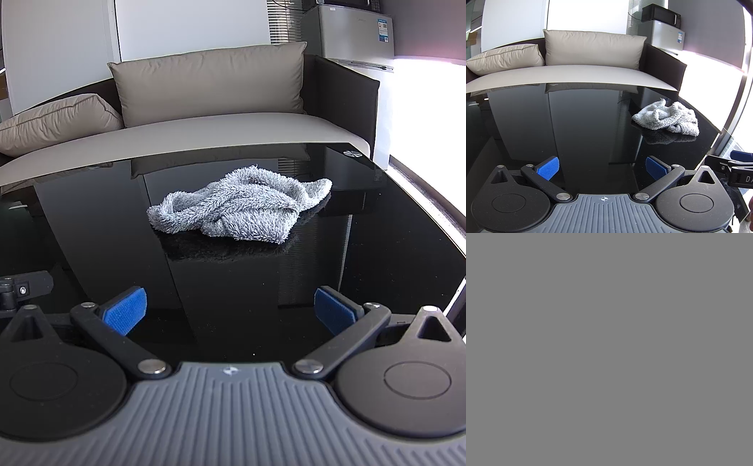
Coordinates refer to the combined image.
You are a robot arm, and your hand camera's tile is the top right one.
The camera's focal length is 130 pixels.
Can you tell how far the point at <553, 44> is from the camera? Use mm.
1003
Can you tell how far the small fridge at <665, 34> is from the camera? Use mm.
1167
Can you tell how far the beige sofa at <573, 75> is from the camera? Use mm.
757
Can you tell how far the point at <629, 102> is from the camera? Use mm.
403
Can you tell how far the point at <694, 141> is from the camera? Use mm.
260
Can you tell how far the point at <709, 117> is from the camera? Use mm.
387
